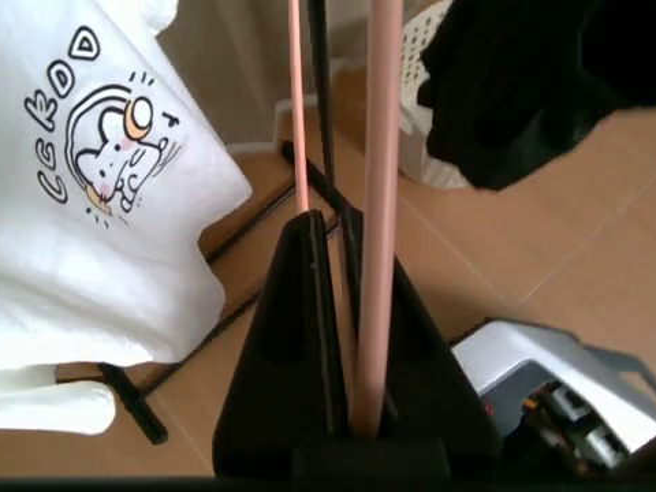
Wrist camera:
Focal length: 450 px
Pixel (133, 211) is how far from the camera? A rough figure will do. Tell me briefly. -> Roughly 576 mm from the viewpoint.
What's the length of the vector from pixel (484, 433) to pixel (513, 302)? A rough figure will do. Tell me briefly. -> Estimated: 1194 mm.
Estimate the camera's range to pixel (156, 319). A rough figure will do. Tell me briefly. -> About 529 mm.
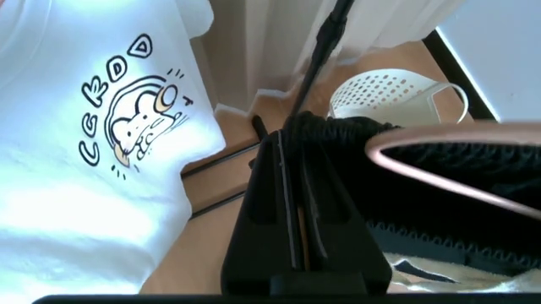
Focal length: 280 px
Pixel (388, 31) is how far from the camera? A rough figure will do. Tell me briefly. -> Roughly 1185 mm from the viewpoint.
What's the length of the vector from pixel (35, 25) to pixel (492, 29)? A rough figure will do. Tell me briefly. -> Estimated: 1492 mm.
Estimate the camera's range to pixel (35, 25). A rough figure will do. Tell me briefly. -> About 203 mm.
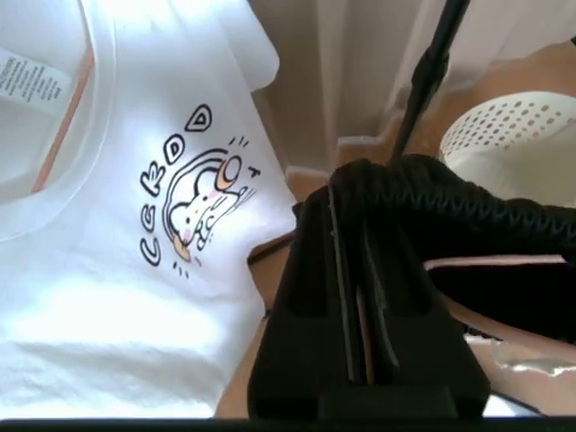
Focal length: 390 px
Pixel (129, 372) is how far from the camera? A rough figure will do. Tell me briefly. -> Roughly 338 mm from the viewpoint.
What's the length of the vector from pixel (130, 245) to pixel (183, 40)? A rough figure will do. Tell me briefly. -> Estimated: 183 mm.
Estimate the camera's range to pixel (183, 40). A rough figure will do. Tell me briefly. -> About 342 mm.
